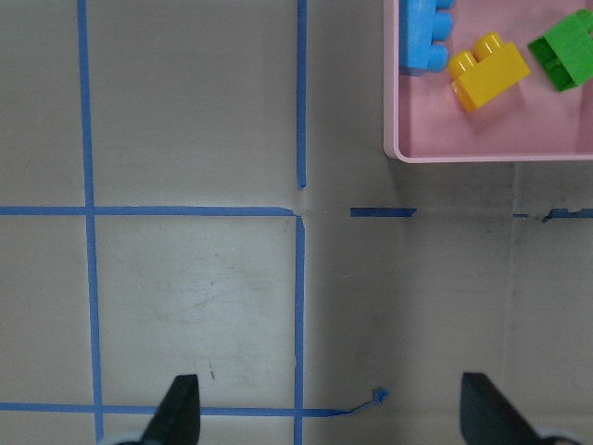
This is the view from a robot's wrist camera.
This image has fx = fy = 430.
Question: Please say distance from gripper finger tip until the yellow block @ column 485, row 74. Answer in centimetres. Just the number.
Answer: 38.2

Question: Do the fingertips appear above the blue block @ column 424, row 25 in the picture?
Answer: no

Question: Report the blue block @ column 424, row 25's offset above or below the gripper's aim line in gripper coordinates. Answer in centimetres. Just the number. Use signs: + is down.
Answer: -22.3

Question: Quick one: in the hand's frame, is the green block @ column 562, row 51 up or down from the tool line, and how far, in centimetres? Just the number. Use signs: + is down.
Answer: -19.8

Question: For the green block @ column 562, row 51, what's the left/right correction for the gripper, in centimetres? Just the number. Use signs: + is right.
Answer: 24.7

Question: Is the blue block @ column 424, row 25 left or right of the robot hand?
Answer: right

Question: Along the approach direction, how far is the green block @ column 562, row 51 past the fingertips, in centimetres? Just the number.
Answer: 29.0

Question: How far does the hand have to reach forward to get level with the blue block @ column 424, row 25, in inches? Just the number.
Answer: 11.6

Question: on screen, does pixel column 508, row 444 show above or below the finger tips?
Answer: below

